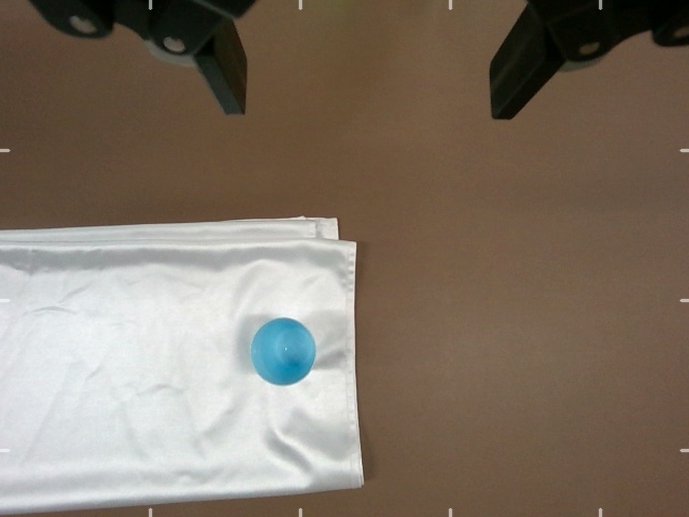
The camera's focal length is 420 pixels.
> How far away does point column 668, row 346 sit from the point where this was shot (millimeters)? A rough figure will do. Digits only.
576
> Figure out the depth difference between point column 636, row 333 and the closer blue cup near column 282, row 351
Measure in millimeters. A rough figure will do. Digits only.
113
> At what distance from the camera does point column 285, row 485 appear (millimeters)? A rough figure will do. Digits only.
518
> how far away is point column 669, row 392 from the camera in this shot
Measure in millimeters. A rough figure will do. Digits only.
565
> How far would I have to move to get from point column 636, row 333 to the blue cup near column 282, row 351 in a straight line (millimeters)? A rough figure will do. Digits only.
491
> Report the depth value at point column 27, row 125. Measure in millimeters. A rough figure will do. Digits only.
592
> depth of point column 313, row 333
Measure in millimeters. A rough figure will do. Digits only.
558
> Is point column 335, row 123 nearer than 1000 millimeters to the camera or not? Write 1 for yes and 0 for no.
1
